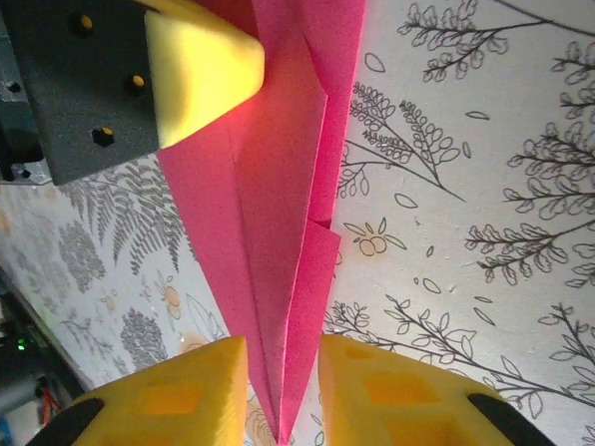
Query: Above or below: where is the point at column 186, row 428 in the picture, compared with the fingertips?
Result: below
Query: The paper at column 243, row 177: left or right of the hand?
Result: left
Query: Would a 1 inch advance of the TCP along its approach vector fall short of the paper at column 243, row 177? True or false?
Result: true
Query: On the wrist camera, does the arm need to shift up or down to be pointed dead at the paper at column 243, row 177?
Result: up
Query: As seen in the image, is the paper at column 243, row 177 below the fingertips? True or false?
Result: false
